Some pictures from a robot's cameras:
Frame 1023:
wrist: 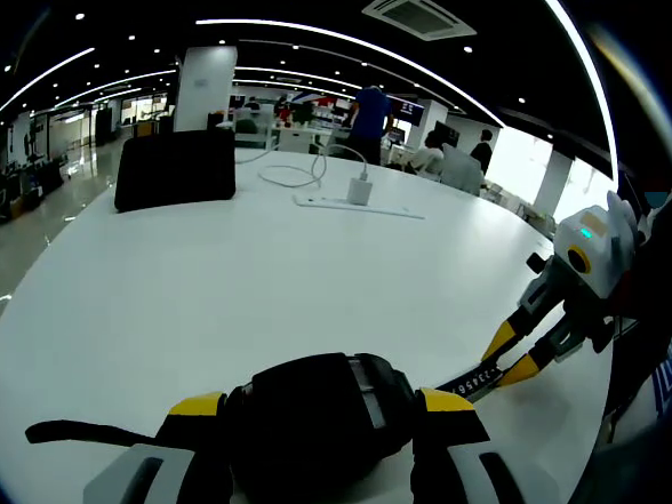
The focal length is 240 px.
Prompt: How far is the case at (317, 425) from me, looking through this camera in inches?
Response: 2.2in

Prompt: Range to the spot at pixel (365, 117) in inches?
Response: 104.3in

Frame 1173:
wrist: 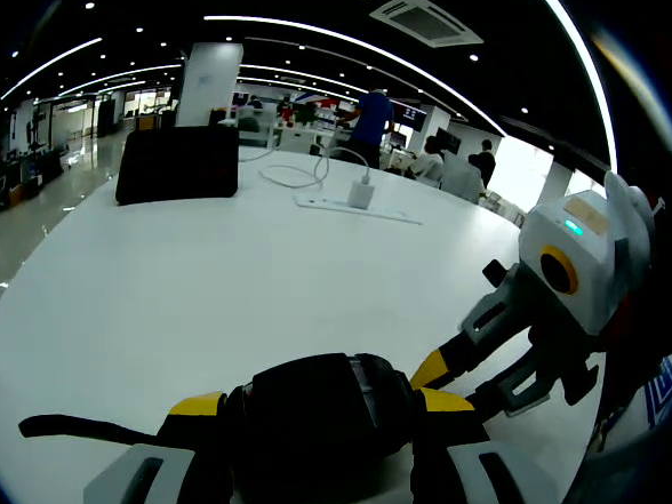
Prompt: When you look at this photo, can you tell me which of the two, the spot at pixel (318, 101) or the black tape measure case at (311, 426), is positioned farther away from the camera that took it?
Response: The spot at pixel (318, 101)

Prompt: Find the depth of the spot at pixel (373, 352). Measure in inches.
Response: 7.6in

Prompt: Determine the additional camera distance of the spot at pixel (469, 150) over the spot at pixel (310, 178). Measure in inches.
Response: 191.2in

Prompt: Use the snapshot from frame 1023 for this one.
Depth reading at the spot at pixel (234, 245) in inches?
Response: 10.9in

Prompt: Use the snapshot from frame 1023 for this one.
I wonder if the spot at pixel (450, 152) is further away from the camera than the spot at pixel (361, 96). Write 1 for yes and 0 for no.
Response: 0

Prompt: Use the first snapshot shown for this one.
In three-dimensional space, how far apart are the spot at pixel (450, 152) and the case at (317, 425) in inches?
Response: 69.7in

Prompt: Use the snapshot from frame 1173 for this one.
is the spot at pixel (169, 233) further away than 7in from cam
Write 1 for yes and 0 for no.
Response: 1

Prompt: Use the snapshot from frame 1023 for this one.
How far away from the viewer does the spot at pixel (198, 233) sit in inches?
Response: 11.1in

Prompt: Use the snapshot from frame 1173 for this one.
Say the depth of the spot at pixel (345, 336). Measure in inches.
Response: 7.9in

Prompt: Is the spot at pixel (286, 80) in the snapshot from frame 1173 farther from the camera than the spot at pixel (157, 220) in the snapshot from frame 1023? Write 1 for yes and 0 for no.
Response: 1

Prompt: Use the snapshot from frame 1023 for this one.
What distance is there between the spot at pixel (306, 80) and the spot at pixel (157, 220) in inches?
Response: 265.7in

